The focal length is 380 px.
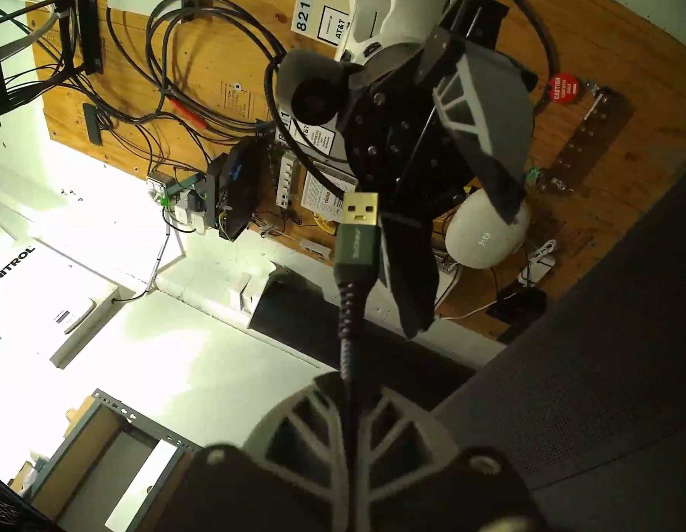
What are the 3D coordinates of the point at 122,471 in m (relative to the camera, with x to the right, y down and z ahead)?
(-0.874, 0.803, 1.332)

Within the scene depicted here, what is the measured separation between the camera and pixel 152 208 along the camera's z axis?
71.50 inches

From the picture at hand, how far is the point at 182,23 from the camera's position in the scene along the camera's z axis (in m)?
1.050

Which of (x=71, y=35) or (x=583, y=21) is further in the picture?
(x=71, y=35)

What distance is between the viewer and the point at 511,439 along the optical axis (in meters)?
0.271

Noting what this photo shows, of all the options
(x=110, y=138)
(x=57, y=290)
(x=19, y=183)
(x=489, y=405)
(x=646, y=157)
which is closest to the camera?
(x=489, y=405)

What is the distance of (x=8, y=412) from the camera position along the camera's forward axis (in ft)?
4.406

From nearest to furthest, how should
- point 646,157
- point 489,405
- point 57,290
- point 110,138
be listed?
point 489,405, point 646,157, point 110,138, point 57,290

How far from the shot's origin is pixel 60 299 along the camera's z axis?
5.483 ft

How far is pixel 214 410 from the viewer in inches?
63.18

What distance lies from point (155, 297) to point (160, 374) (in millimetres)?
438

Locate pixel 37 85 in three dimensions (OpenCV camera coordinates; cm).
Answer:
(-108.9, -64.9, 115.6)

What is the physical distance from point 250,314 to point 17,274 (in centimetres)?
123.4

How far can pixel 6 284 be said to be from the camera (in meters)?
1.647

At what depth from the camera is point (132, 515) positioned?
1.055 meters

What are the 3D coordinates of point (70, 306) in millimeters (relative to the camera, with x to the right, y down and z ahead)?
(-1295, 186, 1654)

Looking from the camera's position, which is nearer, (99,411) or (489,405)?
(489,405)

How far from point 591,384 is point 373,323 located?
1.580 meters

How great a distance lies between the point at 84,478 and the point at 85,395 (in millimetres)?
366

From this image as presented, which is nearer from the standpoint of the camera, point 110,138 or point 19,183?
point 110,138

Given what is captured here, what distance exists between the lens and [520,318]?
1390mm

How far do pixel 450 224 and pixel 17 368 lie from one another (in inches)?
75.88

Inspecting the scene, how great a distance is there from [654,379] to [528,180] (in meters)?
1.004
